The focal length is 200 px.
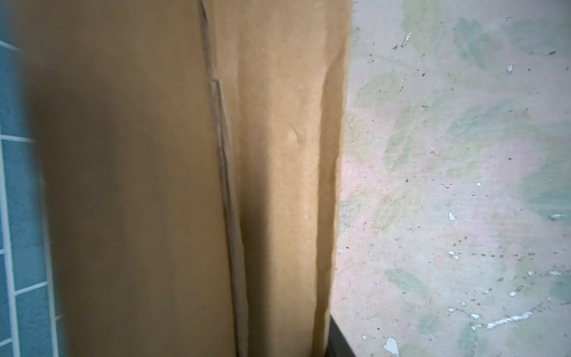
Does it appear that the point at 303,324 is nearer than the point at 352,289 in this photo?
Yes

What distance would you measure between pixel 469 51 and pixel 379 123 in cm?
8.1

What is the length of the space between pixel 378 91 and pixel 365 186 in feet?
0.278

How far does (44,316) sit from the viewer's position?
0.331 meters

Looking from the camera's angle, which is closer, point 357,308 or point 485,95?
point 485,95

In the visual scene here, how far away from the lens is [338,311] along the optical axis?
0.214m

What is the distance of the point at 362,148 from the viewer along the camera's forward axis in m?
0.197

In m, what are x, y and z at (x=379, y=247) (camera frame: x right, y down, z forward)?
(0.100, 0.048, 0.196)

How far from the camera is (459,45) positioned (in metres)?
0.166

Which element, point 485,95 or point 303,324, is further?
point 485,95

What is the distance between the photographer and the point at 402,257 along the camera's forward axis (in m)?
0.189

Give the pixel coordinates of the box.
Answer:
(185,185)

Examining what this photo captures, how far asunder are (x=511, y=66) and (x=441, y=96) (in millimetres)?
45

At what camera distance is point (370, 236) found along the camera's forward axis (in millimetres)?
198

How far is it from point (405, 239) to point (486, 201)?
0.219 feet

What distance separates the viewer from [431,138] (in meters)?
0.176

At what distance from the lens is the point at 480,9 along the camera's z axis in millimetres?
161

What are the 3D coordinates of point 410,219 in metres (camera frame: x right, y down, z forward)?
(0.124, 0.021, 0.185)
